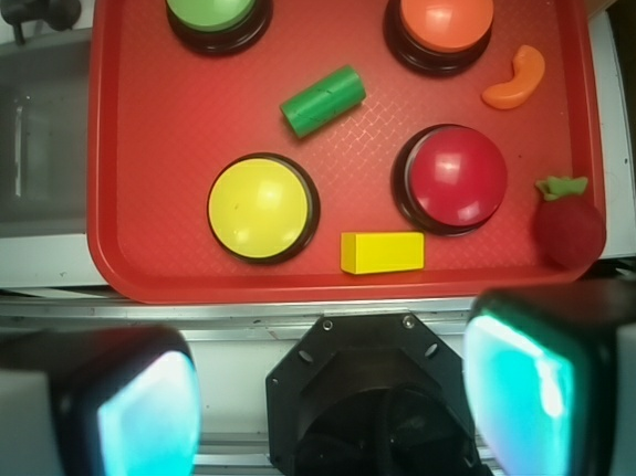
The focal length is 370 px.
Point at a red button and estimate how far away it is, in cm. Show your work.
Location: (454, 177)
Edges: (419, 142), (493, 211)
Size in pixels = sqrt((493 - 419)**2 + (211 - 142)**2) = 101 px
Physical size ~ 7.3 cm
Depth = focal length * physical size / size in pixels = 370 * 7.3 / 101 = 26.7 cm
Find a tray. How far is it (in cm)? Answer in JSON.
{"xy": [121, 167], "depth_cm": 29.0}
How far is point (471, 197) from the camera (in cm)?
25.6
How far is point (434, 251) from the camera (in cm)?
29.3
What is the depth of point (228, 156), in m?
0.293
